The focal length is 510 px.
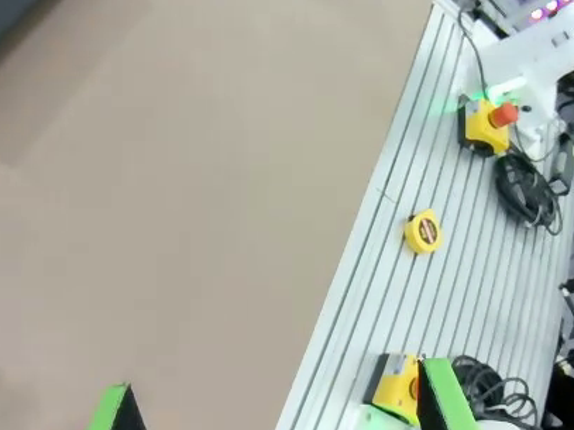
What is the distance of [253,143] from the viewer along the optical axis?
0.479m

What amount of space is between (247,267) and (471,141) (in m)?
0.565

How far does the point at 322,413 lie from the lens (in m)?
0.602

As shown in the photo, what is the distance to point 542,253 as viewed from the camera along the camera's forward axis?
923 millimetres

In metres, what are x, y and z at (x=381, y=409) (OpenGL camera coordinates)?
(0.125, -0.253, -0.629)

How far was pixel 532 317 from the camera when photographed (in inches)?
34.17

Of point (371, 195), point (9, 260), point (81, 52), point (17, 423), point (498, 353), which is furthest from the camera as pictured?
point (498, 353)

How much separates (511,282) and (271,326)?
58.9 centimetres

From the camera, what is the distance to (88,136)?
1.308 ft

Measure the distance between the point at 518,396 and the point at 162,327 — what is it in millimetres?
638

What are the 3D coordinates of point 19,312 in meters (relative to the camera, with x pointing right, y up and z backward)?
(-0.197, -0.070, -0.338)

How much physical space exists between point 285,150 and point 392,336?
33.4 cm

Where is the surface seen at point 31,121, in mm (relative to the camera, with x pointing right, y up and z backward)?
(-206, 77, -376)

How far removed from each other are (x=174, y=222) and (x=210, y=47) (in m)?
0.184

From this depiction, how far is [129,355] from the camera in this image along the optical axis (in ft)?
1.222

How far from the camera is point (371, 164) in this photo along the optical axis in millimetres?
552

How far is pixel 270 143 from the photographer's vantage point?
49.0 centimetres

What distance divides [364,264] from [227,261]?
0.302m

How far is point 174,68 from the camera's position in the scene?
0.456 metres

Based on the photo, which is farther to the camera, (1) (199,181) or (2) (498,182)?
(2) (498,182)

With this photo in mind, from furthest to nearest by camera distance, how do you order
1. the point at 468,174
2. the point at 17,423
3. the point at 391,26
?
the point at 468,174 → the point at 391,26 → the point at 17,423

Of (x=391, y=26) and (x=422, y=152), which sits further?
(x=422, y=152)

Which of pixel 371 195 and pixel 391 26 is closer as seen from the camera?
pixel 391 26
